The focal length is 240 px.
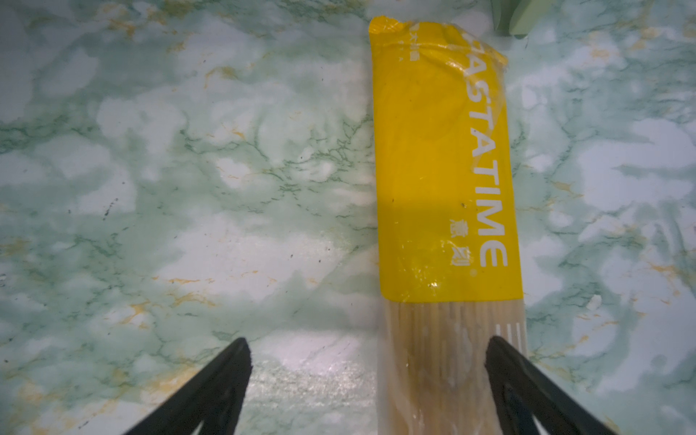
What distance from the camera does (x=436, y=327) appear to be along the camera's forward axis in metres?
0.118

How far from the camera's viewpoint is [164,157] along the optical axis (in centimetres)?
15.8

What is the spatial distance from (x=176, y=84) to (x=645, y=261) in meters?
0.326

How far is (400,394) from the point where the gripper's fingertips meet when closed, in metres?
0.044

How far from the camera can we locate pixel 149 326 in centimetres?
14.7

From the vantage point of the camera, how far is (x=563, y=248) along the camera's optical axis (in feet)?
0.511

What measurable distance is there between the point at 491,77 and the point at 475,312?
12.3 centimetres

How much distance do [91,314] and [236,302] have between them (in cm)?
8.7

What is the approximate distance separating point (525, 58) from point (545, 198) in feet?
0.303

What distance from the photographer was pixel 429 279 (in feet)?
0.394

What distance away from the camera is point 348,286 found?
0.151 meters

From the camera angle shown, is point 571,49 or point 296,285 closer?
point 296,285

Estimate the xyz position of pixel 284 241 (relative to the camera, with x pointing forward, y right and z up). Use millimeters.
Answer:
(153, -52, -18)

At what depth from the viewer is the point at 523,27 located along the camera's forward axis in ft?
0.492

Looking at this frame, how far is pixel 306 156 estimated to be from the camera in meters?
0.159

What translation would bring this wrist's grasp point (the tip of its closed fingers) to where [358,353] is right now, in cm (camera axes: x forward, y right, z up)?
(5.2, -0.5, -3.0)

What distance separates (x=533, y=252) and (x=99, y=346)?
0.271 metres

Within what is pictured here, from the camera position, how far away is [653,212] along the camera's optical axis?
159mm

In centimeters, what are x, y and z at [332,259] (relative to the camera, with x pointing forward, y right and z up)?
(15.2, -2.2, -2.9)

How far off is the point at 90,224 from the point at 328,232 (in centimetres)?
15.1

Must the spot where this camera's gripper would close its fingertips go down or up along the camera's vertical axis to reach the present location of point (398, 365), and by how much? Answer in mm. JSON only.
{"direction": "down", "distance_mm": 21}

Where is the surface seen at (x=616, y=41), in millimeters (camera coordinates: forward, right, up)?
(172, 176, 113)

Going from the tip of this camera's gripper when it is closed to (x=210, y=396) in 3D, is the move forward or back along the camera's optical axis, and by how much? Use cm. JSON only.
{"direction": "back", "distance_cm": 2.1}

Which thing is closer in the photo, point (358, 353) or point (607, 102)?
point (358, 353)
